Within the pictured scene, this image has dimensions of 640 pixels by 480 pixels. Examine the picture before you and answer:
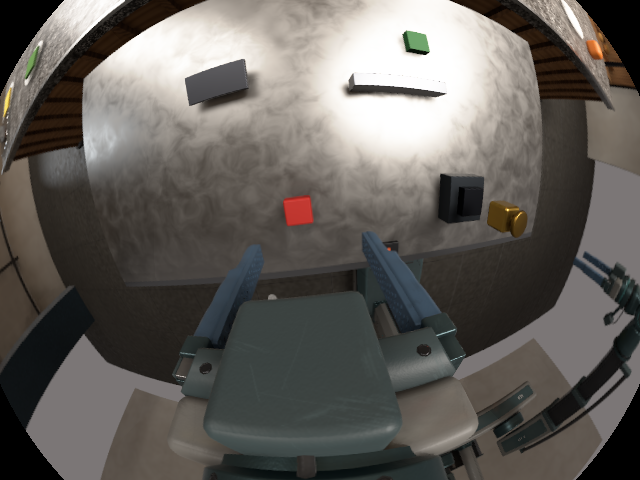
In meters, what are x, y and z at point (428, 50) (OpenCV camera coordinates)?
(0.254, -0.443, 0.305)

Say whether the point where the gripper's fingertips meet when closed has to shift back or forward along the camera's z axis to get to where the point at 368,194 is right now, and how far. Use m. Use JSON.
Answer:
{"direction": "forward", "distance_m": 0.304}

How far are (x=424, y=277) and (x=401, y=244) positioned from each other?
4.387ft

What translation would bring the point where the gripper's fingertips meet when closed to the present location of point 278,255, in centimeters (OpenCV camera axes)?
(-9.8, 3.3, 35.5)

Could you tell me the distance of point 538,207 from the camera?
4.708ft

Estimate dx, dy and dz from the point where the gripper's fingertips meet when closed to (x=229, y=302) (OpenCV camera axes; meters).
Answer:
(-0.040, 0.026, -0.069)

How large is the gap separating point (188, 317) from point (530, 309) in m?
4.956

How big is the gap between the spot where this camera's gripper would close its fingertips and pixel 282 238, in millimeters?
347

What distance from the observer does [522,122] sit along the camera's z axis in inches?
15.11

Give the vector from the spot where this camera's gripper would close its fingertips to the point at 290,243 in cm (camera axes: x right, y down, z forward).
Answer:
(-6.5, 0.2, 34.3)

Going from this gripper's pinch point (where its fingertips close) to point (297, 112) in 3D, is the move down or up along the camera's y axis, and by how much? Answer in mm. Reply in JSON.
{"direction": "up", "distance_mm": 276}

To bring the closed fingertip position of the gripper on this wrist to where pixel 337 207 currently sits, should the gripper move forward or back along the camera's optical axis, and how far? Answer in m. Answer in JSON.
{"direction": "forward", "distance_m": 0.313}

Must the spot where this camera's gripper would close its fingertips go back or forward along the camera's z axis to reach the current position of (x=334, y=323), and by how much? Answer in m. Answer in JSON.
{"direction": "back", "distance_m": 0.128}

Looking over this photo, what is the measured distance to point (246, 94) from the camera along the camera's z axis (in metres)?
0.363

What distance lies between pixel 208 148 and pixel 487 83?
77.1 cm

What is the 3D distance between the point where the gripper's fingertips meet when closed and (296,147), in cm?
32.8

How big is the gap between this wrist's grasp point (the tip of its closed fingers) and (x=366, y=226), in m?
0.359

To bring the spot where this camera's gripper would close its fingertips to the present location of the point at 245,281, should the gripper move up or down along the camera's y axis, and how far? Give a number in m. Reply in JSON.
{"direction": "down", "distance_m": 0.019}

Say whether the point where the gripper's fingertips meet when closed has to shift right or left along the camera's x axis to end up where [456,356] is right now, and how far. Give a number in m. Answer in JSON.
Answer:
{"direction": "right", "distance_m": 0.054}

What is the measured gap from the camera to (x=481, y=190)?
1.317 feet
